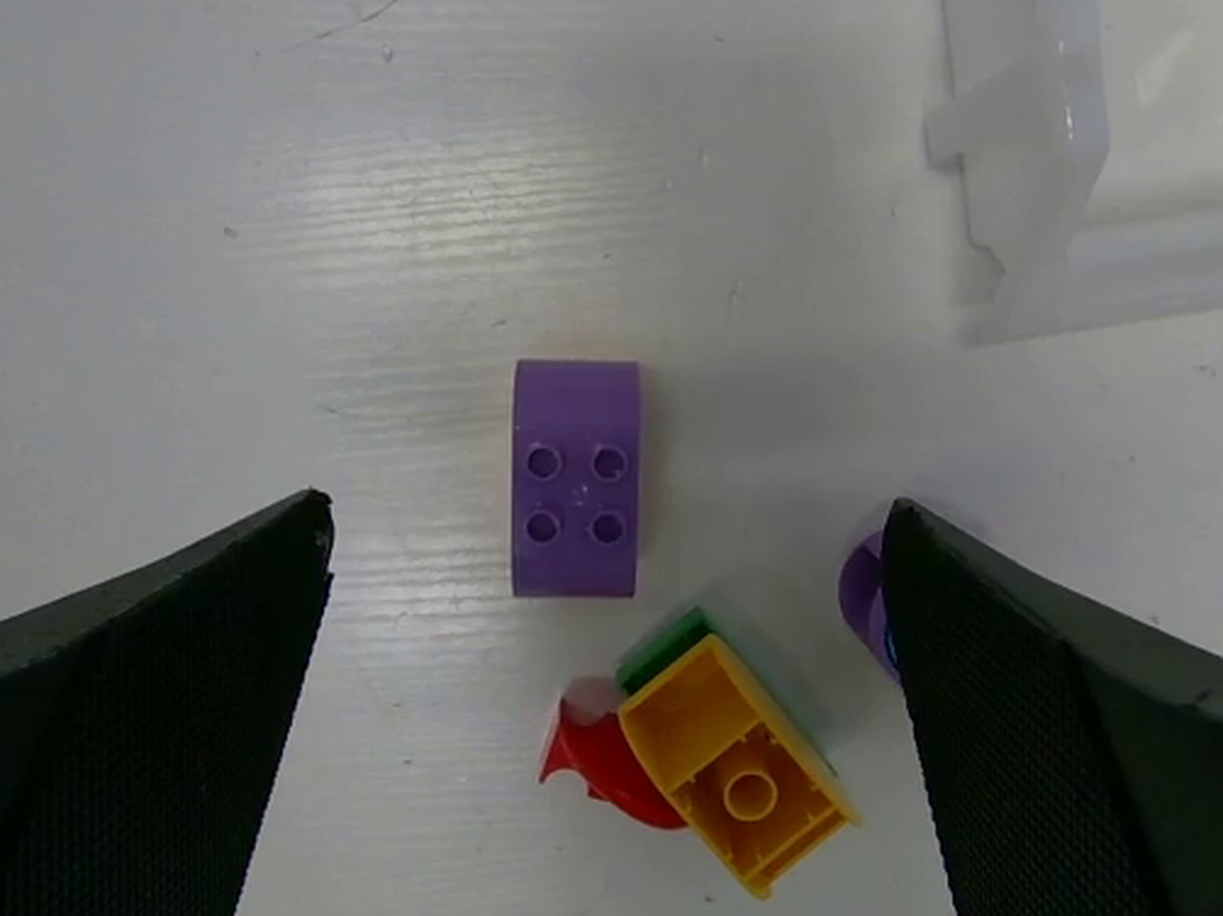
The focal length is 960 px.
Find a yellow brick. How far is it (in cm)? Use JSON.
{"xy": [736, 766], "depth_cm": 23.3}
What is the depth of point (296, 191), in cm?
26.3
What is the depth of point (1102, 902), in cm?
7.7
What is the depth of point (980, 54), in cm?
24.6
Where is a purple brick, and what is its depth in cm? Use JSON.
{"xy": [576, 478], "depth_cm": 23.3}
